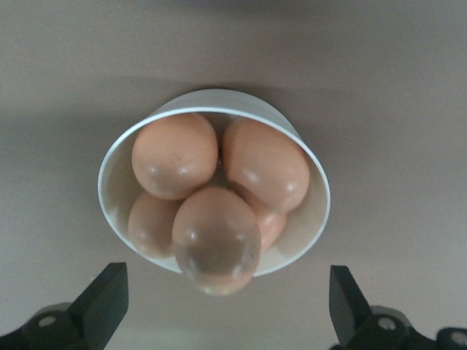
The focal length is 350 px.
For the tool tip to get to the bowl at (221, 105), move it zero centimetres left, eight centimetres up and zero centimetres back.
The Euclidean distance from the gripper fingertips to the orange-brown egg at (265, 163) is six centimetres.
